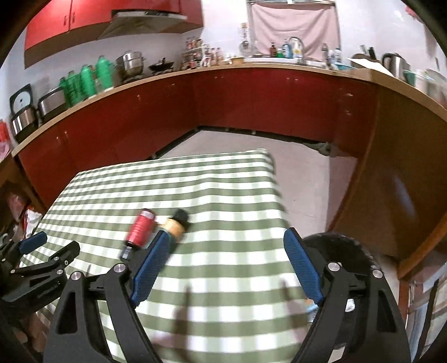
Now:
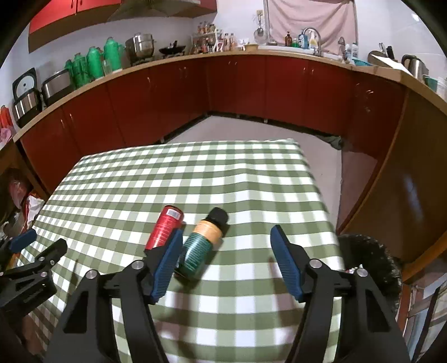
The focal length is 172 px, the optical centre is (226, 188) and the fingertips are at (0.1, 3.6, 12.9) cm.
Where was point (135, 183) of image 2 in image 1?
[122, 194]
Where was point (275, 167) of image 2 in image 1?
[239, 175]
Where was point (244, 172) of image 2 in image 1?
[210, 180]
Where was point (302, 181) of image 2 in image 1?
[262, 185]
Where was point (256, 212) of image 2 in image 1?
[215, 213]
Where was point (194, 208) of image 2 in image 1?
[166, 211]
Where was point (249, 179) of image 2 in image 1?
[213, 186]
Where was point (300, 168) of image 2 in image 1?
[262, 174]
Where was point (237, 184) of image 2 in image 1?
[202, 190]
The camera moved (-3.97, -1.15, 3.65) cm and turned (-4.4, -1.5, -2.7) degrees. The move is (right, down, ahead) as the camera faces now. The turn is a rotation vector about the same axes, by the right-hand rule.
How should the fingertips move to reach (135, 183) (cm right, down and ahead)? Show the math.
Same point in image 1: (122, 194)
Lens distortion: too large to triangulate
Depth by eye: about 22.7 cm
Right of the camera: about -13.3 cm
Down from the camera: about -0.7 cm
From the fingertips = (right, down, depth) - fingertips = (-13.3, -0.7, 22.7) - (0.1, 3.6, 12.9) = (-13.4, -4.3, 9.8) cm
Would closing now pinch that exact spot? no
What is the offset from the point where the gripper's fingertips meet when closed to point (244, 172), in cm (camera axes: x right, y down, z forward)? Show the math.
Same point in image 1: (210, 180)
Lens distortion: small
With the camera's turn undone = (210, 180) rotated by (4.4, 1.5, 2.7) degrees = (215, 166)
Parallax in x = 215 - 244 = -29 px
Pixels from centre = 215 - 226 = -11 px
Depth = (focal length * move right - pixels from centre * move ahead) / parallax = (172 * (-3.97) - (-11) * 3.65) / (-29) = (-682.84 - (-40.15)) / (-29) = -642.69 / (-29) = 22.2 cm
Right of the camera = (x - centre x) * depth / focal length = (244 - 226) * 22.2 / 172 = 2.3 cm
Down from the camera = (y - centre y) * depth / focal length = (172 - 188) * 22.2 / 172 = -2.1 cm
From the fingertips = (right, down, depth) - fingertips = (2.3, -2.1, 22.2) - (0.1, 3.6, 12.9) = (2.2, -5.7, 9.3) cm
Would closing now pinch that exact spot? no
